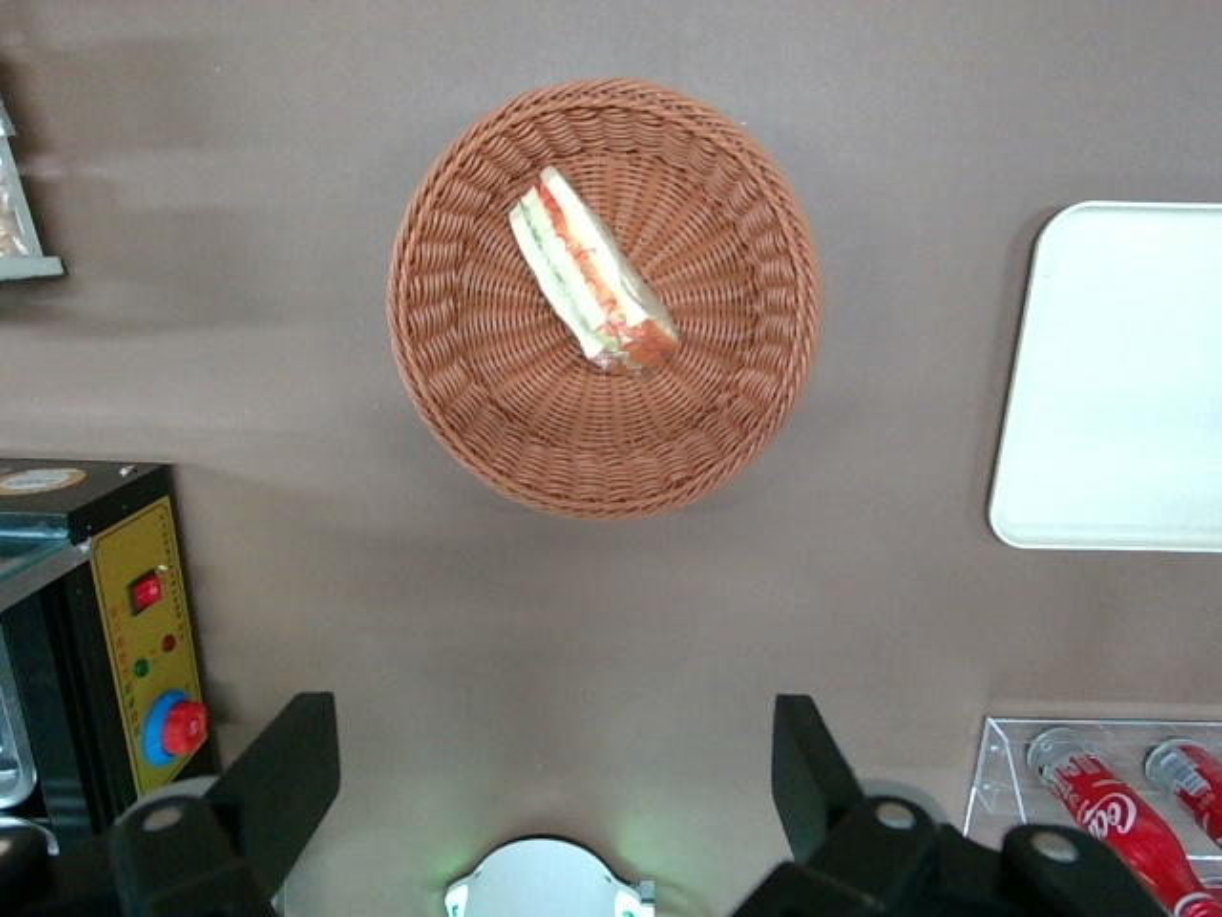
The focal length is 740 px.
Input: If air were blown at the tray at [1129, 383] from the photo's middle outward, which way would the tray at [1129, 383] be pushed, left or right?
Output: Right
Input: Would turning the camera left swing it away from or toward the tray at [1129, 383]?
Output: Away from
